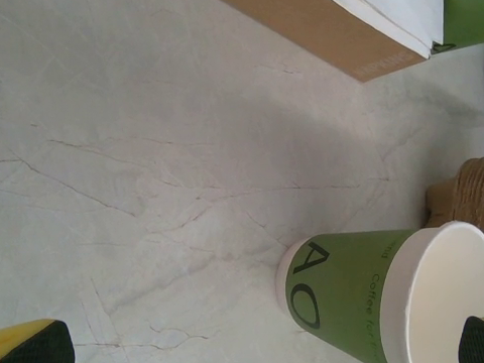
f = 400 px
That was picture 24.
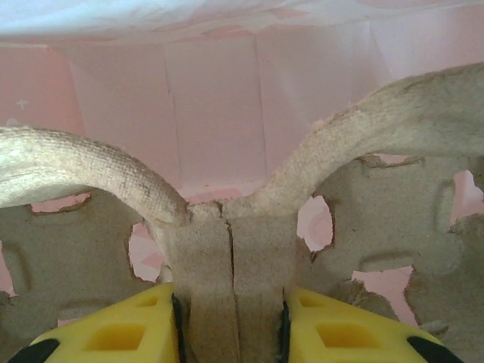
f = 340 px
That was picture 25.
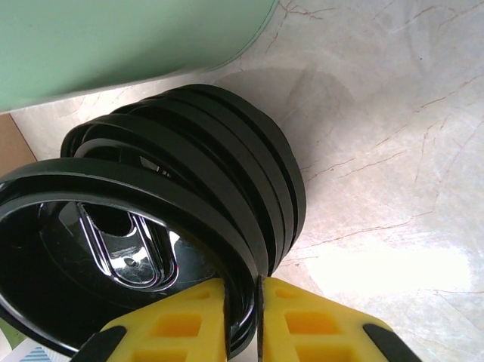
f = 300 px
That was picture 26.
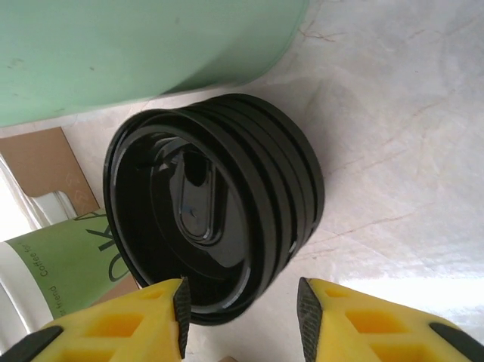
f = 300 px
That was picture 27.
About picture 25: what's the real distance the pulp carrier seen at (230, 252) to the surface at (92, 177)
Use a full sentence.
The pulp carrier seen at (230, 252) and the surface at (92, 177) sit about 32 mm from each other.
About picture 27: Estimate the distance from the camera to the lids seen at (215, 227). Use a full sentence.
The camera sees the lids seen at (215, 227) at a depth of 129 mm.
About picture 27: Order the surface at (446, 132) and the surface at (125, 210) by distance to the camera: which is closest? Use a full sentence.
Of the two, the surface at (446, 132) and the surface at (125, 210), the one nearest the camera is the surface at (446, 132).
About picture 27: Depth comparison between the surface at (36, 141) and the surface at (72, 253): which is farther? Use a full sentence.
Between the surface at (36, 141) and the surface at (72, 253), the one lying at greater depth is the surface at (36, 141).
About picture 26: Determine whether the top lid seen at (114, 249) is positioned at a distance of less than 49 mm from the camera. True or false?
False.
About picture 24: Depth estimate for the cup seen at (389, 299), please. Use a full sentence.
The cup seen at (389, 299) is at a depth of 167 mm.
